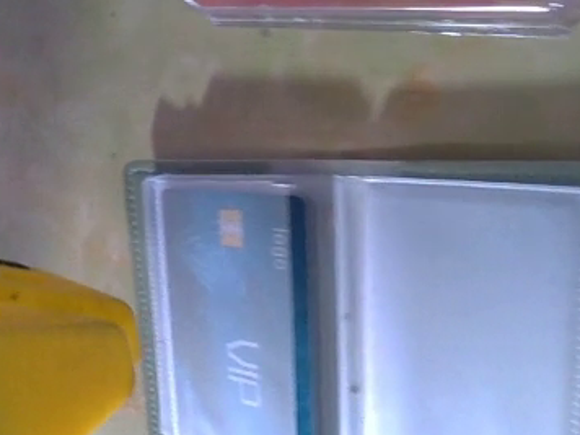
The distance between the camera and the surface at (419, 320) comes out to 0.15 m.
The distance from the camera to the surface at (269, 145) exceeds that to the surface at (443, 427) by 0.03 m.
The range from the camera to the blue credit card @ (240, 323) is 0.19 m.
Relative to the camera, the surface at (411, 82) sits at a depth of 0.15 m.
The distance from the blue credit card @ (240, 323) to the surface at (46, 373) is 0.08 m.
